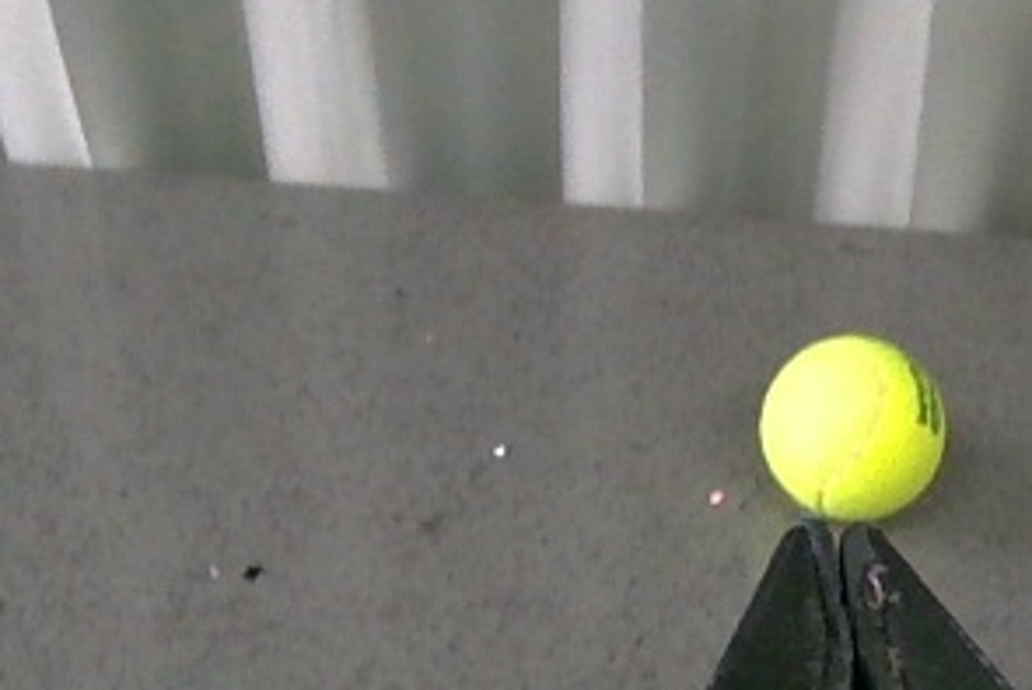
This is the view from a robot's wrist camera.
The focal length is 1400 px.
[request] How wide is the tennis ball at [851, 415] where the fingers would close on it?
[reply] Somewhere near 0.066 m.
